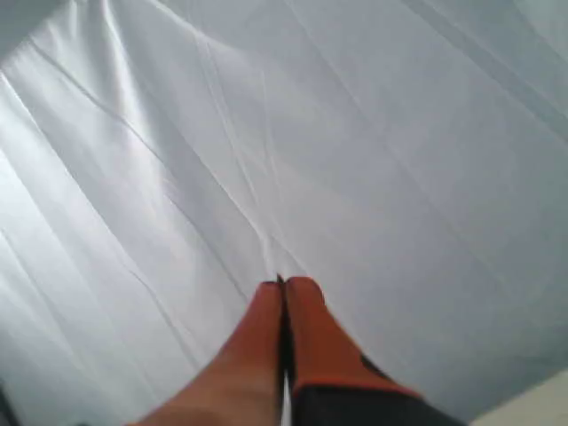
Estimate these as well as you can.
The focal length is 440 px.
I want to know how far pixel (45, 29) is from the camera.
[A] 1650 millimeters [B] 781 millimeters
[B] 781 millimeters
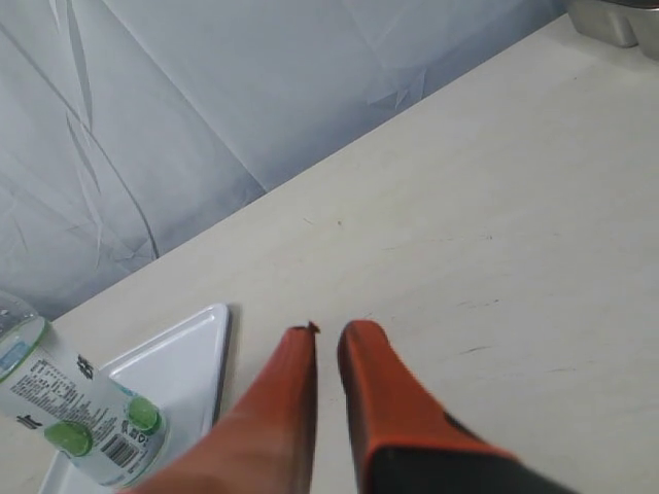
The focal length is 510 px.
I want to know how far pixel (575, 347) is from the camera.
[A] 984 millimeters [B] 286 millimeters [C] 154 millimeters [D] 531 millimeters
[B] 286 millimeters
